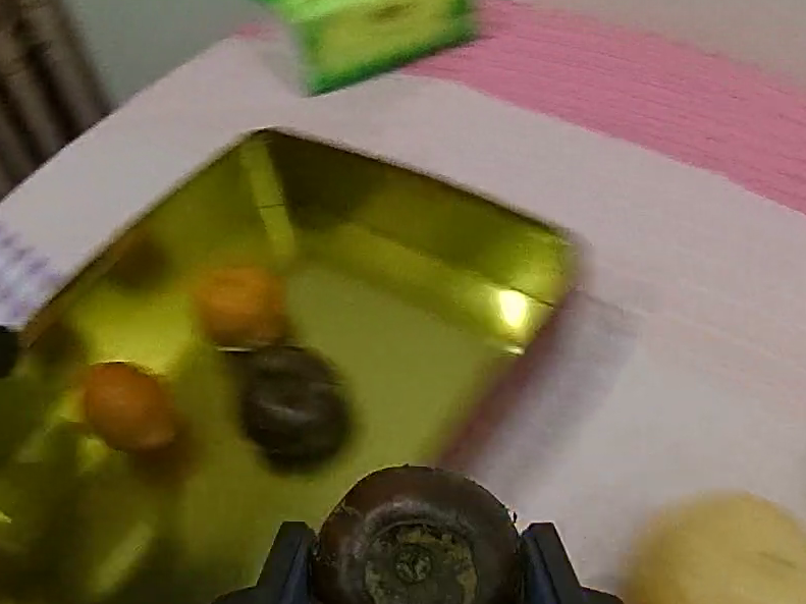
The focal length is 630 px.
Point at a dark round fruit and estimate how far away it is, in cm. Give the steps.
Position in the image: (416, 560)
Endpoints: (311, 567), (522, 567)
Span in the image = 522 - 311 = 211 px
Actual span: about 3.8 cm
Distance from the camera = focal length * actual span / span in the image = 630 * 3.8 / 211 = 11.3 cm
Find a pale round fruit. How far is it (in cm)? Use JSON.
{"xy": [727, 579], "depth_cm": 14.1}
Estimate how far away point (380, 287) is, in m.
0.271
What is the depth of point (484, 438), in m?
0.198
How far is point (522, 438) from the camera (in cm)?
22.3
